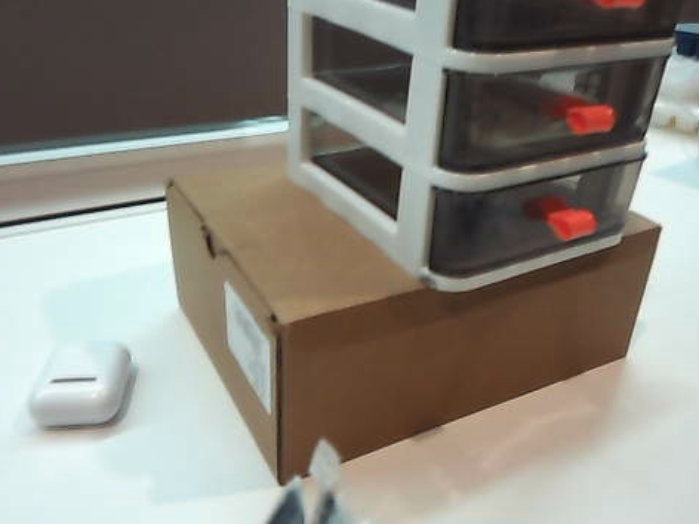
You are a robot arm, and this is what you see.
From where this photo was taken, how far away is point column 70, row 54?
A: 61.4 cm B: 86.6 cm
A: 61.4 cm
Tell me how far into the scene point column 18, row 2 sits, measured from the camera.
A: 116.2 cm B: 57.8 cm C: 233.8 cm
B: 57.8 cm
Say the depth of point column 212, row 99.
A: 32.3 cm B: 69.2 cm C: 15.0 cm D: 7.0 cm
B: 69.2 cm
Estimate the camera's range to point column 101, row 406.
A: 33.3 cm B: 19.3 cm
A: 33.3 cm
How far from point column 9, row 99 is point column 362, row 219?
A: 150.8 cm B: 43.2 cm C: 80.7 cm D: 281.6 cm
B: 43.2 cm
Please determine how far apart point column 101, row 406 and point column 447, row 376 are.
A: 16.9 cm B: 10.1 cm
A: 16.9 cm
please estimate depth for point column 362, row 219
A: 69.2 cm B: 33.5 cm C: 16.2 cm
B: 33.5 cm
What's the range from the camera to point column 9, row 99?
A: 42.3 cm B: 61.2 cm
B: 61.2 cm
